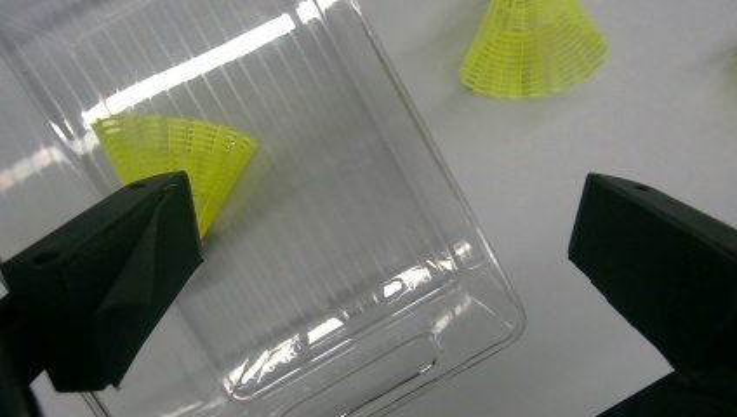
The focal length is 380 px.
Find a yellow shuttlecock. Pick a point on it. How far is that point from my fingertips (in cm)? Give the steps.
Where the fingertips would meet: at (385, 192), depth ≈ 10.8 cm
Yellow shuttlecock: at (537, 47), depth ≈ 20.3 cm
Ahead = object depth - fingertip depth = 20.3 - 10.8 = 9.5 cm
Right of the fingertips ≈ 8.7 cm
Down from the fingertips ≈ -8.3 cm
Distance = √(ahead² + right² + down²) = √(9.5² + 8.7² + (-8.3)²) = 15.3 cm
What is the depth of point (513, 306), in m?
0.23
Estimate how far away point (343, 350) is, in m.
0.22
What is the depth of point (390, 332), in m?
0.22
